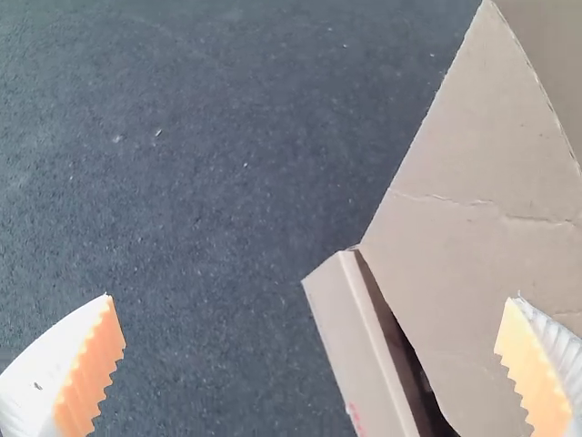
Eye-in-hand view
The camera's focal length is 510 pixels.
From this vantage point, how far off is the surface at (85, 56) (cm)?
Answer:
28.1 centimeters
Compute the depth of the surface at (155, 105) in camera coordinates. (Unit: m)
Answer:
0.282 meters
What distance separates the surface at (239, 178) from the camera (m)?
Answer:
0.281 meters
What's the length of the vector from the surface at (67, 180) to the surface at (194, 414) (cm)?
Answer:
15.1 centimeters
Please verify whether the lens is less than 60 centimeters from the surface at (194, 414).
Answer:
yes
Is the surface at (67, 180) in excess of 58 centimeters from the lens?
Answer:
no
